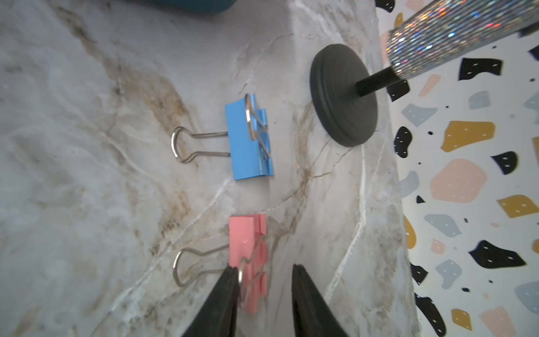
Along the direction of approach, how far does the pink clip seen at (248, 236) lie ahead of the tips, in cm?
~2.4 cm

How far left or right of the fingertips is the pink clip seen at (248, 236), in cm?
left by 1.2 cm

